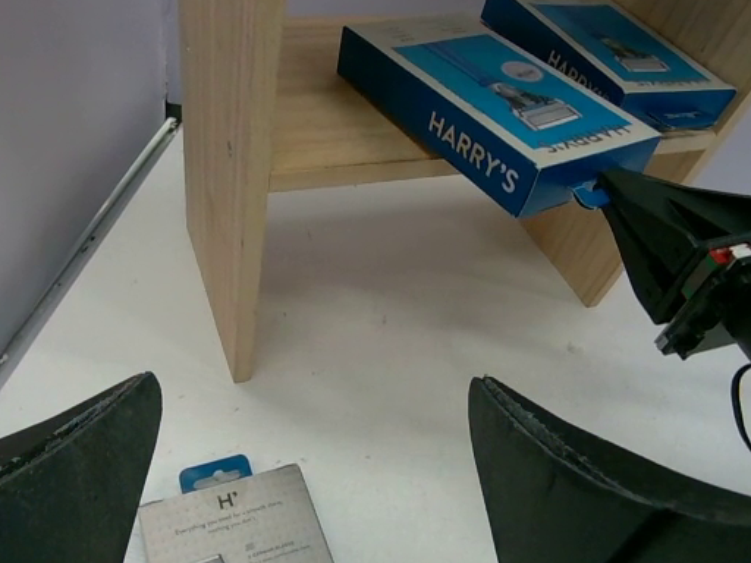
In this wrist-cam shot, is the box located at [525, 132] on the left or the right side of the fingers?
Right
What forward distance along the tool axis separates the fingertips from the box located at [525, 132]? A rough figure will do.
20 centimeters
